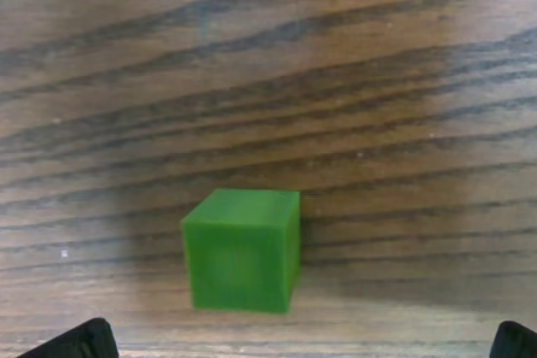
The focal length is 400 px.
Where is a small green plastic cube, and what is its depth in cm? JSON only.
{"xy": [239, 251], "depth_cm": 9.7}
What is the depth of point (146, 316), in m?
0.140
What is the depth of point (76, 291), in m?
0.140
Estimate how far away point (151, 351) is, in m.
0.146
